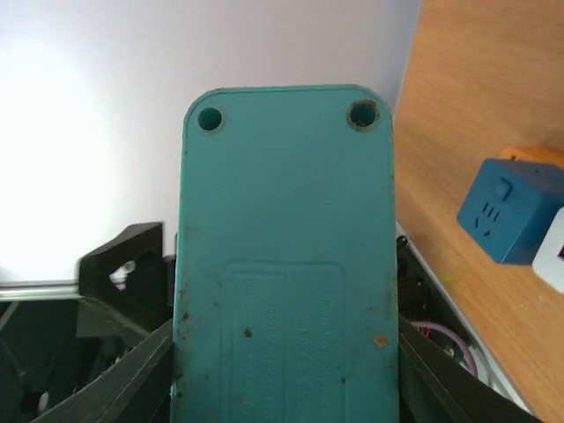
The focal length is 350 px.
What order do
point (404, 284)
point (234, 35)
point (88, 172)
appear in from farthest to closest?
point (88, 172)
point (234, 35)
point (404, 284)

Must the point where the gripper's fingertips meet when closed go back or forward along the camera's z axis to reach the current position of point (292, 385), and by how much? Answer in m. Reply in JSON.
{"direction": "back", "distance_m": 0.018}

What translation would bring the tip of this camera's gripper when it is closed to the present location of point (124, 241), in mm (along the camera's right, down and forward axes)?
(-69, -19, 57)

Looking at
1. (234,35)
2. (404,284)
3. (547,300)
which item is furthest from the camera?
(234,35)

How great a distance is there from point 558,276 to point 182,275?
0.234 m

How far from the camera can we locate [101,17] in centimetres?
51.5

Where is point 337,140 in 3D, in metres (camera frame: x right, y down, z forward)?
(0.013, -0.016, 0.081)

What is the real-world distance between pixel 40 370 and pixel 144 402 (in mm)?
3659

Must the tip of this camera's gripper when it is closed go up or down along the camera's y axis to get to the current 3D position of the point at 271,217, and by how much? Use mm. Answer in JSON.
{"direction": "up", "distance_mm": 32}

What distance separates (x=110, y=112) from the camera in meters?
0.592

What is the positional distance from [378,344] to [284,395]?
2.4cm

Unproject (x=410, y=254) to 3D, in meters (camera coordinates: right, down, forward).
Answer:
(0.199, 0.069, 0.527)

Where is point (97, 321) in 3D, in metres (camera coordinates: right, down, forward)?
(-0.480, 0.296, 0.906)

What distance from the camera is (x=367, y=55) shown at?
598 millimetres

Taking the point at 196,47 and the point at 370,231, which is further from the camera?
the point at 196,47

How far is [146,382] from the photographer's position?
0.072 m

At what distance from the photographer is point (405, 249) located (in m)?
0.536

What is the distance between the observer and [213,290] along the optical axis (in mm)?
79

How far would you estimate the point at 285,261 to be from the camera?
3.08 inches

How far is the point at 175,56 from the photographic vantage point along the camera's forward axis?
0.559 m

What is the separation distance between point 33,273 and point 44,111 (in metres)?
0.384

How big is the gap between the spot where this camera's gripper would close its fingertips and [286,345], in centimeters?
1.8

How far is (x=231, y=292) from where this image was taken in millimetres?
79

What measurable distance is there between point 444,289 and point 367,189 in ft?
1.448

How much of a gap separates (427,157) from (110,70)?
1.679ft

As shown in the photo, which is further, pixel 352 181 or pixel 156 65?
pixel 156 65
